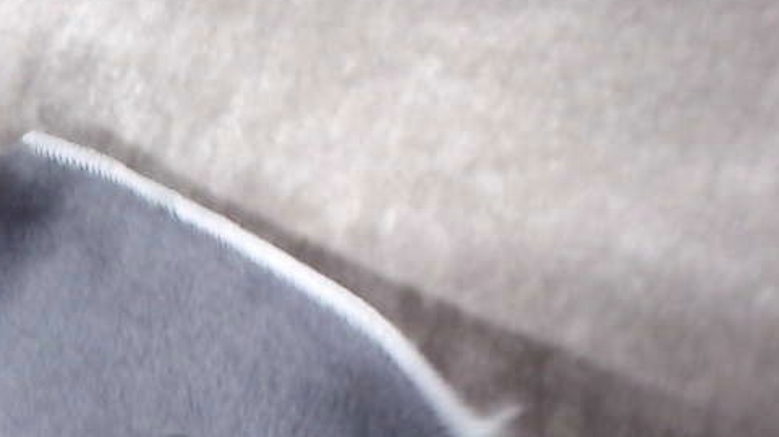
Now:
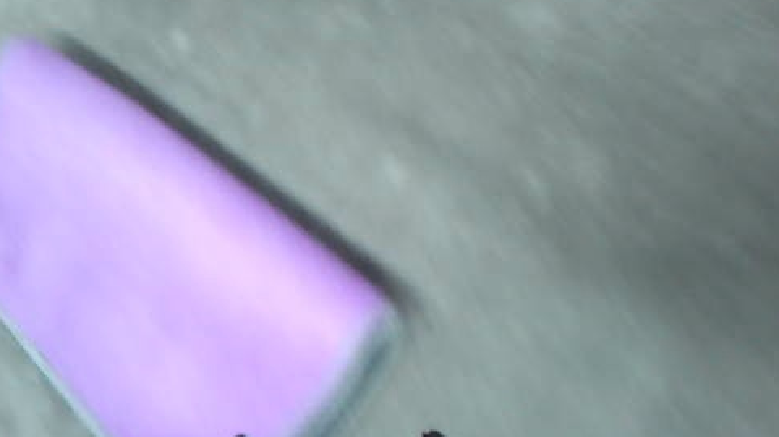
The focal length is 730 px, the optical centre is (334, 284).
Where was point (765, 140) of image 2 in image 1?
out of view
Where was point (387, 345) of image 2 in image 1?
out of view
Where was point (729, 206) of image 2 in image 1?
out of view
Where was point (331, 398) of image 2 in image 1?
out of view
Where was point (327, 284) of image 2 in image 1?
out of view
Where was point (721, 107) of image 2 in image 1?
out of view
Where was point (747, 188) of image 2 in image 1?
out of view
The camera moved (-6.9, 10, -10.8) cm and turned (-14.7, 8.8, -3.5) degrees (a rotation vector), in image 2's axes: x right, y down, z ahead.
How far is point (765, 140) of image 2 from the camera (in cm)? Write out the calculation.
In image 1: out of view, so can't triangulate
Depth by eye ≈ 21.7 cm
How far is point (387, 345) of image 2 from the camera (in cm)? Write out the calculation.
In image 1: out of view, so can't triangulate
Depth by eye ≈ 26.6 cm
